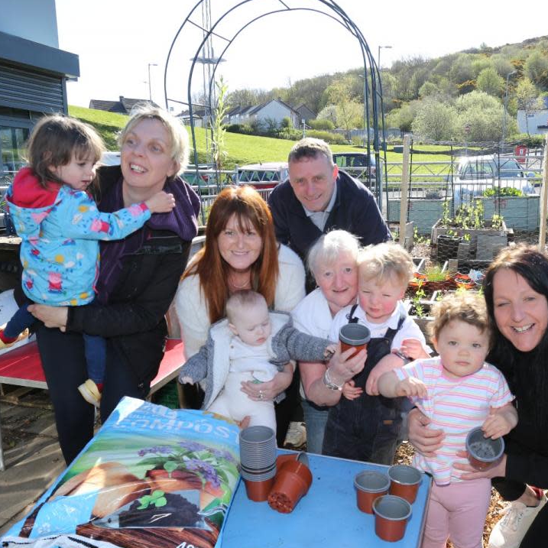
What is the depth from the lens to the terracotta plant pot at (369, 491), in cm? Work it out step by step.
Edge pixels: (371, 469), (371, 514)
True size across the line of sight ≈ 14.8 cm
Size in pixels = 514 - 469 = 45 px
Focal length ≈ 500 px
Distance = focal length × true size / size in pixels = 500 × 14.8 / 45 = 164.4 cm
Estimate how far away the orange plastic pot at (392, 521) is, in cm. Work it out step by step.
Edge pixels: (391, 494), (391, 542)
True size across the line of sight ≈ 14.6 cm
Size in pixels = 542 - 494 = 48 px
Distance = focal length × true size / size in pixels = 500 × 14.6 / 48 = 152.1 cm
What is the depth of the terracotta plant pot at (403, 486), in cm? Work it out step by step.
Edge pixels: (409, 465), (409, 503)
True size across the line of sight ≈ 12.9 cm
Size in pixels = 503 - 465 = 38 px
Distance = focal length × true size / size in pixels = 500 × 12.9 / 38 = 169.7 cm
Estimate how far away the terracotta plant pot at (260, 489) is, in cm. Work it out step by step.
Edge pixels: (244, 481), (273, 481)
True size across the line of sight ≈ 10.3 cm
Size in pixels = 273 - 244 = 29 px
Distance = focal length × true size / size in pixels = 500 × 10.3 / 29 = 177.6 cm
